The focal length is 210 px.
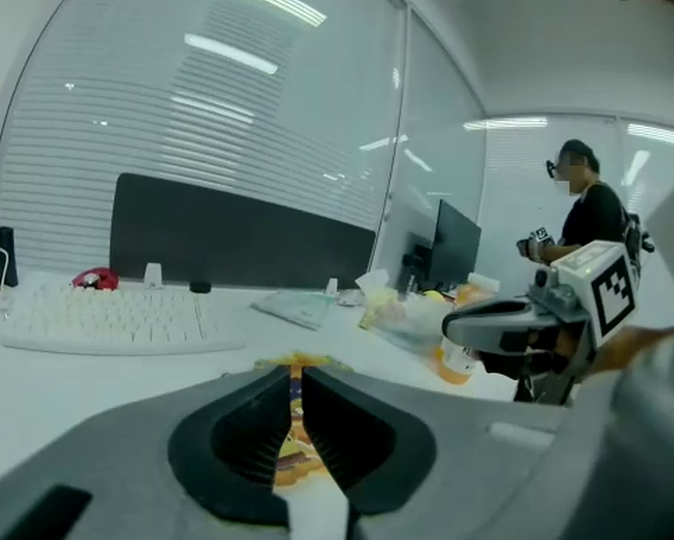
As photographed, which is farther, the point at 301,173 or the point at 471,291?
the point at 301,173

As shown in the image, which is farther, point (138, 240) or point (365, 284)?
point (365, 284)

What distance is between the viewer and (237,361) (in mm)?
269

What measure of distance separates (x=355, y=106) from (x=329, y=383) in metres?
0.842

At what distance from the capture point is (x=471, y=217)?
1.539 meters

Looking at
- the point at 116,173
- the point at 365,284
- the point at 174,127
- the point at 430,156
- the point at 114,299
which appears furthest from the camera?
the point at 430,156

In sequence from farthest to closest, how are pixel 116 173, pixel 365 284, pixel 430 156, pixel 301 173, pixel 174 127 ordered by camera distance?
pixel 430 156 → pixel 365 284 → pixel 301 173 → pixel 174 127 → pixel 116 173

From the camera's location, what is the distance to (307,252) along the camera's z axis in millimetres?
631

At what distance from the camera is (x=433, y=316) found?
47.4 centimetres

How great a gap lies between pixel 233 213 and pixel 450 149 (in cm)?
129.0

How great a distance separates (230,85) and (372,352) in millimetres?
721

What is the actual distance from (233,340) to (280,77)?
2.245 ft

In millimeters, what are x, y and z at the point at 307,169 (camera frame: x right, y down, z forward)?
(-82, -302, 585)

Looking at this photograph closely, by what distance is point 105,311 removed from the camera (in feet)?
0.630

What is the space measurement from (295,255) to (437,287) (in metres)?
0.881

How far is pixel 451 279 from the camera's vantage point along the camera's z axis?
1.105 m

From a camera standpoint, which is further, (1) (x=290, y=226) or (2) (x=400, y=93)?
(2) (x=400, y=93)

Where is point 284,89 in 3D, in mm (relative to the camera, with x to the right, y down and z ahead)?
(-129, -519, 475)

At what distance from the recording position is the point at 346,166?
0.675 metres

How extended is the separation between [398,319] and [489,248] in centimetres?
153.3

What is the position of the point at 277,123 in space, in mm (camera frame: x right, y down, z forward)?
(-150, -409, 491)

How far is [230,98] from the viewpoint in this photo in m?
0.394

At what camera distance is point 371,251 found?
2.674 feet
